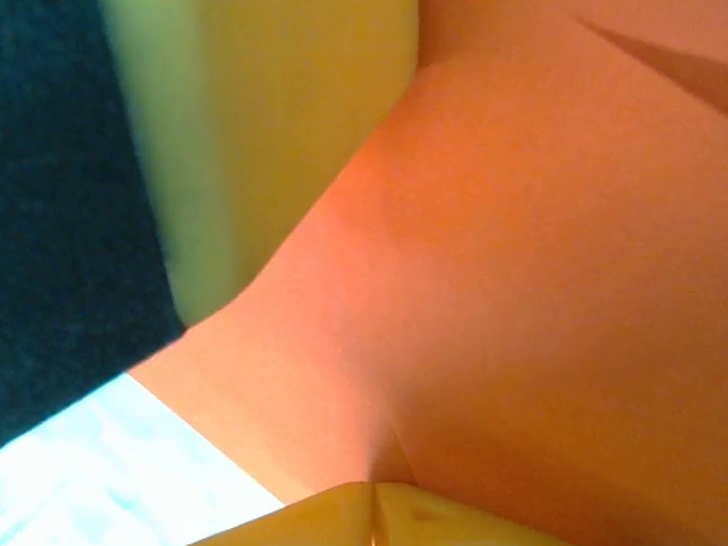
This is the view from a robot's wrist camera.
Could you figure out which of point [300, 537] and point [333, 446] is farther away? point [333, 446]
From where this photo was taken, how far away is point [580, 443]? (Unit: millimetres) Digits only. 69
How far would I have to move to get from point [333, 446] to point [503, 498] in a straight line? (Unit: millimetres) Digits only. 29
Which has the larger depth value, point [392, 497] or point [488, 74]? point [392, 497]
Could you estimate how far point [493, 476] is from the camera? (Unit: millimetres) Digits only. 78
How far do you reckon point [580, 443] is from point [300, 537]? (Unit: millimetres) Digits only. 35
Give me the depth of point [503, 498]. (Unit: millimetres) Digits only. 78
